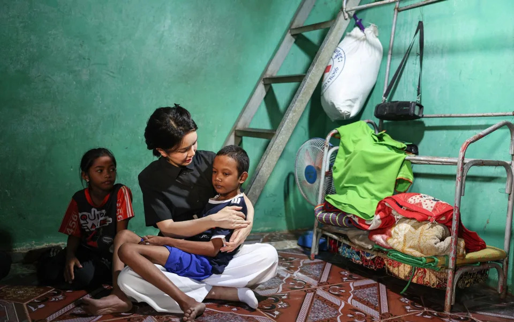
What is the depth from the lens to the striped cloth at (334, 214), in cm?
294.3
